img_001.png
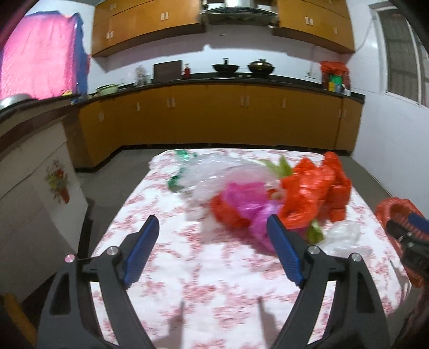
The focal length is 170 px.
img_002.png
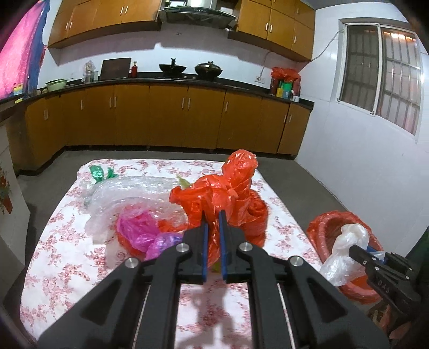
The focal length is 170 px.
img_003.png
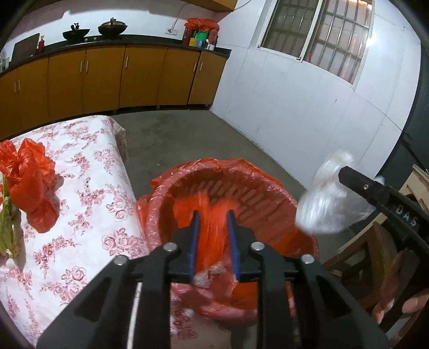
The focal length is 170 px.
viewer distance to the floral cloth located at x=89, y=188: 7.5 in
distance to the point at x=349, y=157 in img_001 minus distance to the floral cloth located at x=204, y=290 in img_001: 57.5 in
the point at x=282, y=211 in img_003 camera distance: 12.5 in
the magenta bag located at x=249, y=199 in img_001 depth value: 8.3 in
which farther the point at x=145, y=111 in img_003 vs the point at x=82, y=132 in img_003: The point at x=145, y=111 in img_003
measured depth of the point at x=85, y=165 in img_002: 16.1 in
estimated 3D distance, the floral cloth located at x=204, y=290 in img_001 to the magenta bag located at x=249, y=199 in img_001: 5.2 in
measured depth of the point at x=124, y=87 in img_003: 49.1 in
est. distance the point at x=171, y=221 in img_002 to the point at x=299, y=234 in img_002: 10.6 in
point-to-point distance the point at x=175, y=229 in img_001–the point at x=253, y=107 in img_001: 61.5 in
